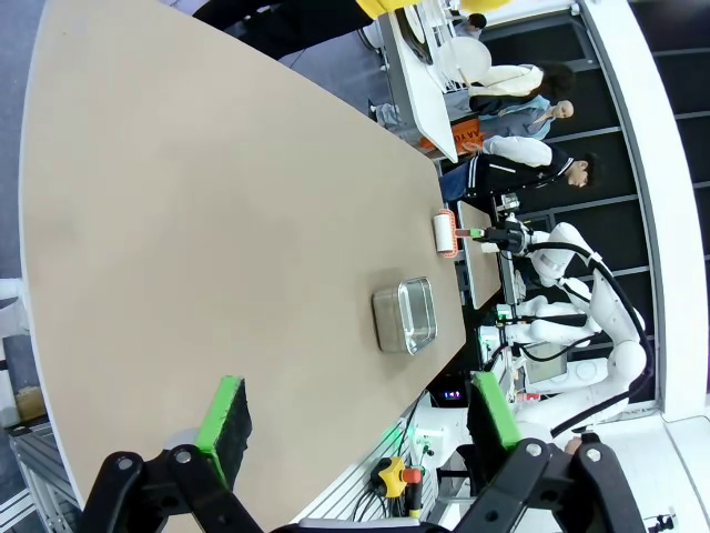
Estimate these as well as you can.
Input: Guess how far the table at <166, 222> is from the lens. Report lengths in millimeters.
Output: About 333 millimeters
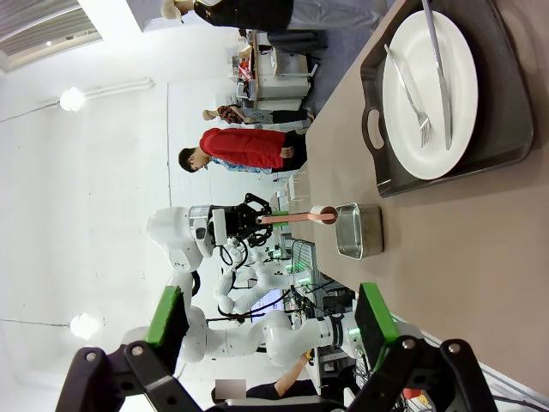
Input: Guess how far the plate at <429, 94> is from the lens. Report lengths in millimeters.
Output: About 408 millimeters
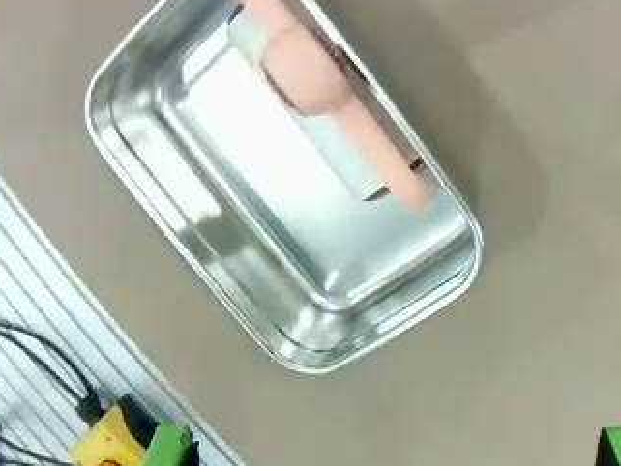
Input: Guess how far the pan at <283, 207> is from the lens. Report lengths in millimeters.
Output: About 377 millimeters
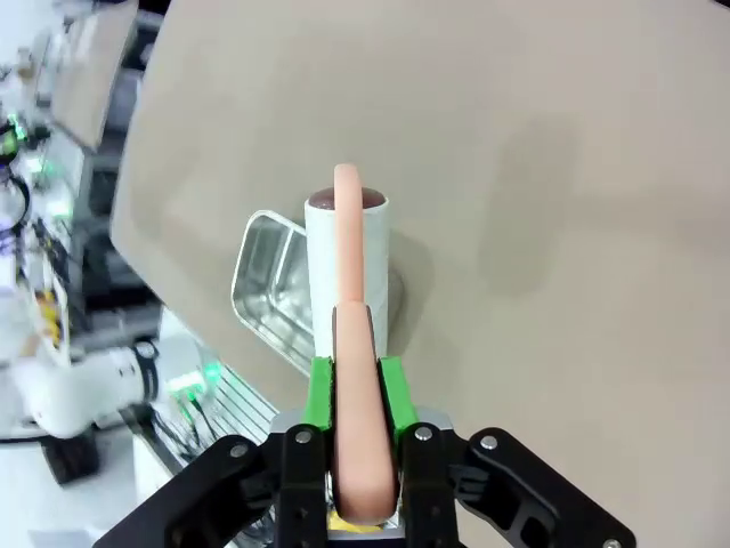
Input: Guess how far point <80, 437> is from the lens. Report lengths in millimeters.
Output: About 2403 millimeters
